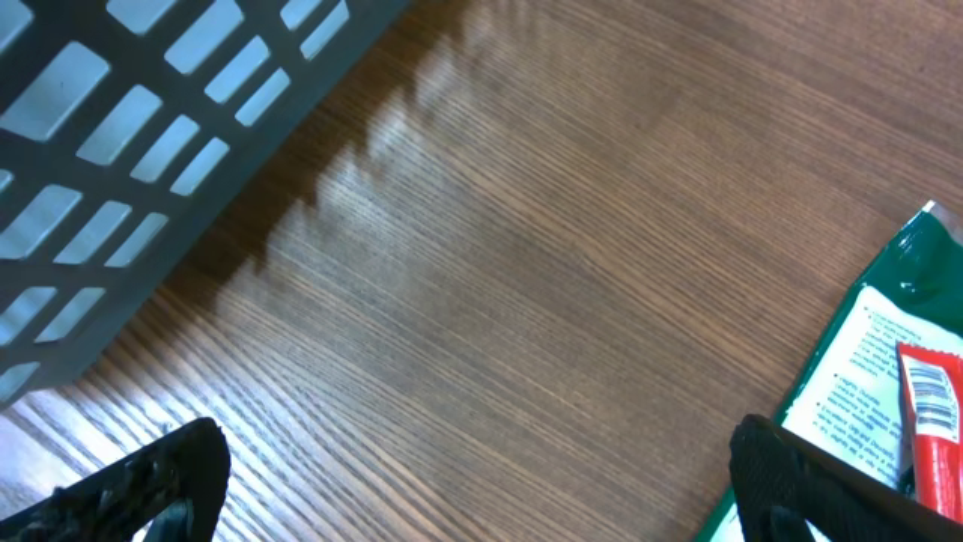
Operator: On which side, left or right, of the fingers is the red tissue packet at 930,369? Tell me briefly.
Robot: Right, I think.
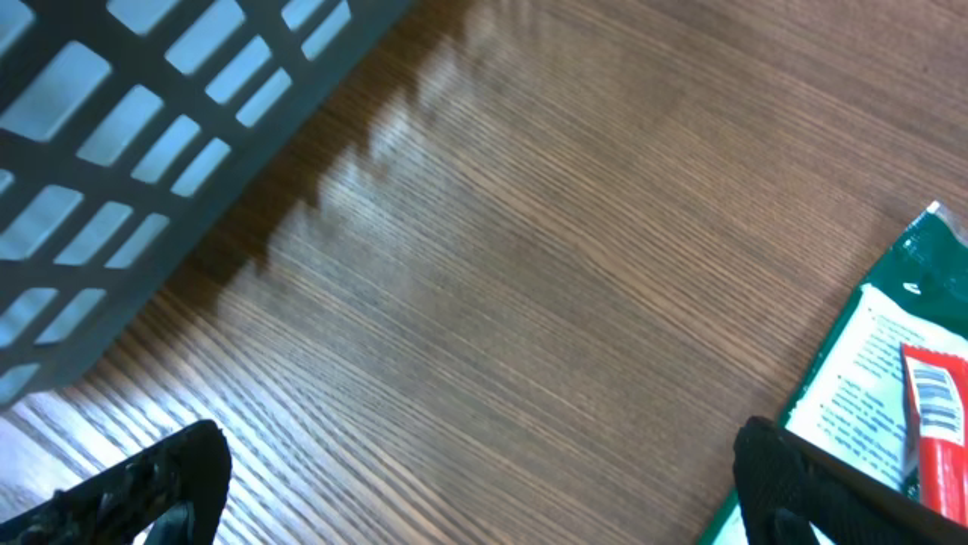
Operator: On which side, left or right, of the fingers is the red tissue packet at 935,371? Tell me briefly.
Robot: Right, I think.
